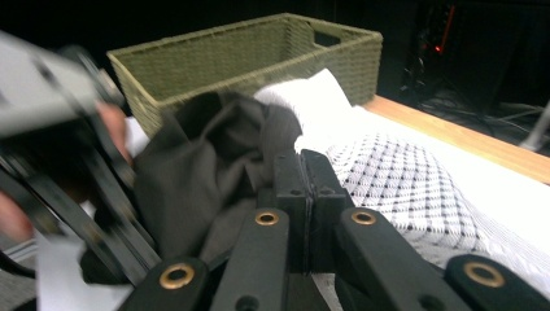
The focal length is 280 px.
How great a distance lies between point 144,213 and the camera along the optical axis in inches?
7.66

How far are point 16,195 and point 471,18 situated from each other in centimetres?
192.8

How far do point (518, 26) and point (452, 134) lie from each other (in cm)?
127.2

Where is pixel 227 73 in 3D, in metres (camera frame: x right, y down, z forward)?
(-0.099, -0.174, 0.598)

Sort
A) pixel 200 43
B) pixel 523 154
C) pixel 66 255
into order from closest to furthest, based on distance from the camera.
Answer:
pixel 66 255 → pixel 523 154 → pixel 200 43

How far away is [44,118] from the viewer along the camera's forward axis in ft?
0.40

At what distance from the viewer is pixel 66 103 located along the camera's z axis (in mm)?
127

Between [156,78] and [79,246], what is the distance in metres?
0.32

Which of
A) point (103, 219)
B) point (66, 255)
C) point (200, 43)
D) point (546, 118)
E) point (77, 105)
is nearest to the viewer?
point (77, 105)

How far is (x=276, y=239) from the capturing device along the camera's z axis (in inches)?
2.48

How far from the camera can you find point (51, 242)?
1.024 ft

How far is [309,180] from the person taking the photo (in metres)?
0.09

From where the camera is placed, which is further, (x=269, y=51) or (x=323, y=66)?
(x=269, y=51)

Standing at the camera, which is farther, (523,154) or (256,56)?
(256,56)

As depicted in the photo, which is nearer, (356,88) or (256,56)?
(356,88)

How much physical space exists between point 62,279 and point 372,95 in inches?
20.08

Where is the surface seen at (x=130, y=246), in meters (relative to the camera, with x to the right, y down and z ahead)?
(-0.098, 0.062, 0.191)

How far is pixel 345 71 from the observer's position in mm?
448

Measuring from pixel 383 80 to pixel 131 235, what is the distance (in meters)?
1.66

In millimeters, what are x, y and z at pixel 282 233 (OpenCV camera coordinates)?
(2, 18, 65)

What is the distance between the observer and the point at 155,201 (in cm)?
19.3

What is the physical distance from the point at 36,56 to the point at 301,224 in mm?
149

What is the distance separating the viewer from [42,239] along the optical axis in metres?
0.32
